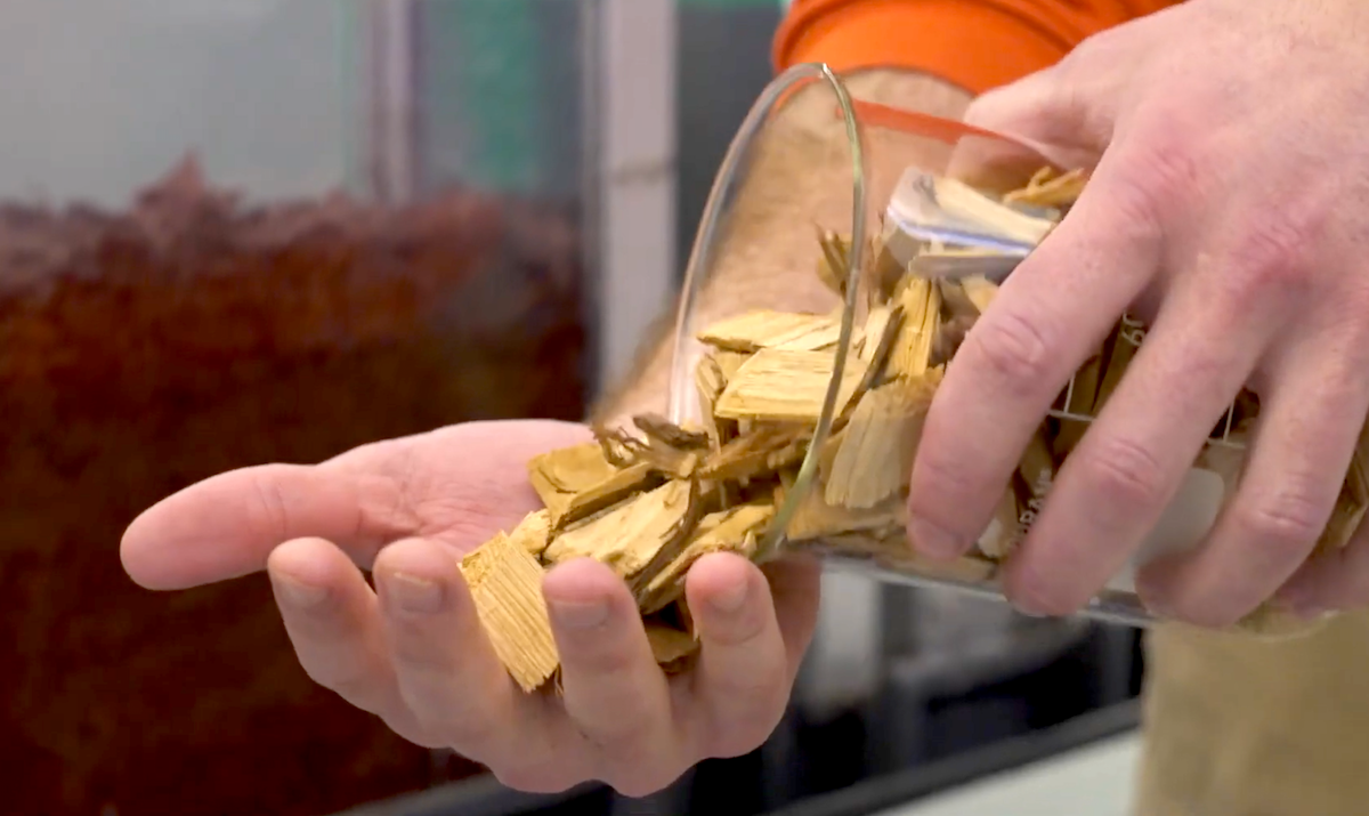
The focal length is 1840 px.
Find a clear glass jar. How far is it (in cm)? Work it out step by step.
Position in the image: (912, 224)
Edge pixels: (753, 108), (1252, 629)
Span in pixels = √((1252 - 753)² + (629 - 108)²) = 721 px
Physical span ≈ 15.5 cm
Distance from the camera = focal length × physical span / span in pixels = 1840 × 15.5 / 721 = 39.6 cm
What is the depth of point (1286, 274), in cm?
35.0
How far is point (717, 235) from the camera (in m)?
0.456
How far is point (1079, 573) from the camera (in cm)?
36.8
